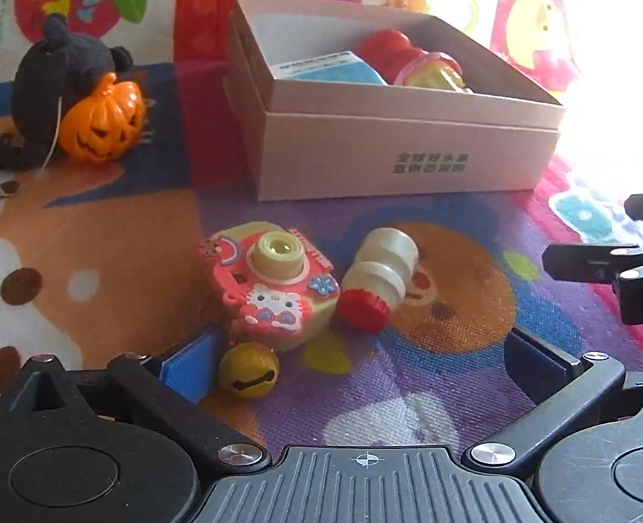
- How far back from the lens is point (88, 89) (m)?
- About 0.197 metres.
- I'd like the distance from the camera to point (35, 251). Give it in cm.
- Around 17.4 centimetres.
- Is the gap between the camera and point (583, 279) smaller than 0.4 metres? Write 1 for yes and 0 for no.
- 1
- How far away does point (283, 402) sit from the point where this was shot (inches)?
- Looks like 5.8 inches.
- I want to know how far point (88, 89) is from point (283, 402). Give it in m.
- I get 0.188 metres.
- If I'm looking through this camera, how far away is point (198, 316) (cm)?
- Somewhere near 16.9 centimetres.
